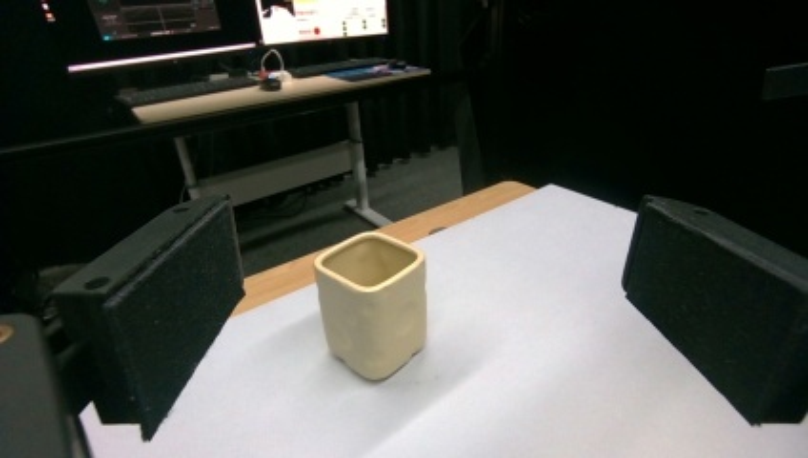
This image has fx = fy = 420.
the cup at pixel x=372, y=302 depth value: 33.1 centimetres
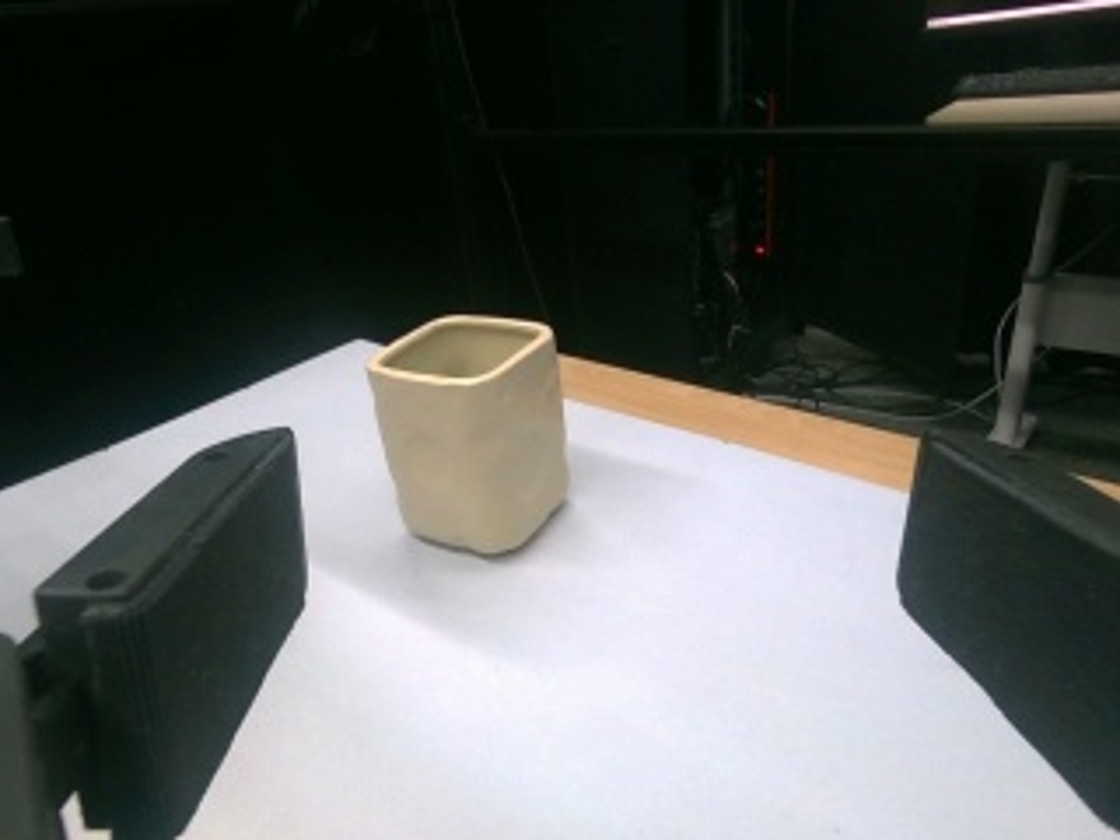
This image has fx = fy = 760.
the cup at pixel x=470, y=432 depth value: 36.9 centimetres
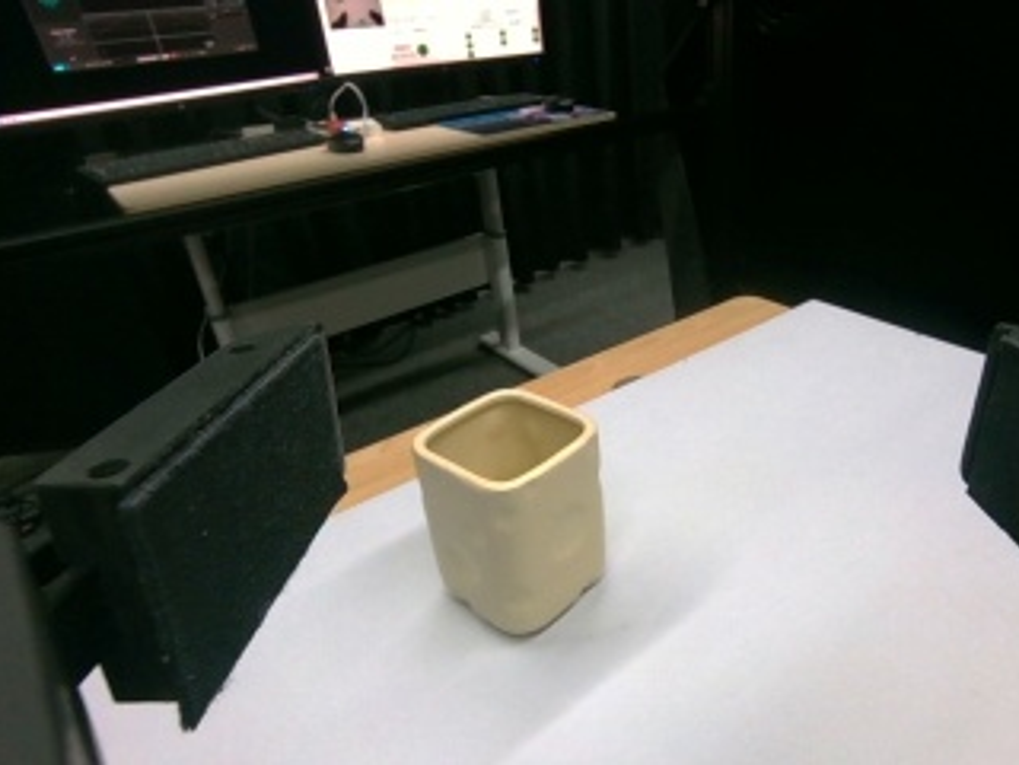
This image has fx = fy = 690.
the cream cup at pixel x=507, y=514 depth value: 33.7 centimetres
